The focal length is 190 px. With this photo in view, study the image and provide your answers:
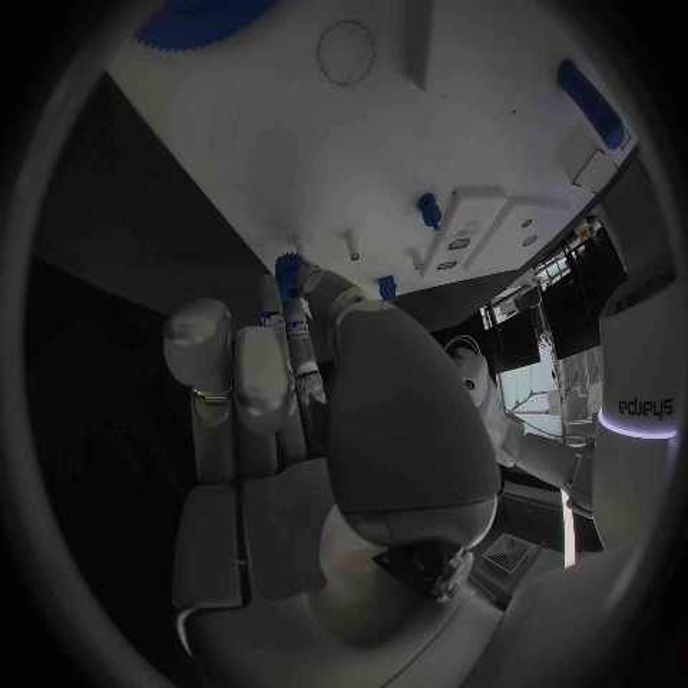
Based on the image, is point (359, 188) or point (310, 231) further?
point (310, 231)

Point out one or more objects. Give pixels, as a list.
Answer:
- little toothed gear (293,271)

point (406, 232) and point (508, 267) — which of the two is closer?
point (406, 232)

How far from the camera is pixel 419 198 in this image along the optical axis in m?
0.118

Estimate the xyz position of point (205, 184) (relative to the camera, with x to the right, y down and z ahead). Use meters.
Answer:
(-0.071, -0.069, 0.076)

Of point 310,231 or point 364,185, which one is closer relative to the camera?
point 364,185

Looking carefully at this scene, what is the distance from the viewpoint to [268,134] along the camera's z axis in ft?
0.214

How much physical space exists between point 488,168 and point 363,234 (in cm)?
10.6

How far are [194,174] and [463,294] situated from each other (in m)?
0.423

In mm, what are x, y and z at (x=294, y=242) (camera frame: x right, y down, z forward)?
(-34, -62, 139)

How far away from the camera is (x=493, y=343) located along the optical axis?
126.6 cm

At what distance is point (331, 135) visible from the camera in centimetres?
7.3

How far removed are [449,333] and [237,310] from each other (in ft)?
5.056

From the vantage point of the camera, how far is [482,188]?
106mm

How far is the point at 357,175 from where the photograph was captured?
97 mm

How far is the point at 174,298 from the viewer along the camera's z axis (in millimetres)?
156

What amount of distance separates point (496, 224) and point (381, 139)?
0.461 feet

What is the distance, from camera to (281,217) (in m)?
0.113
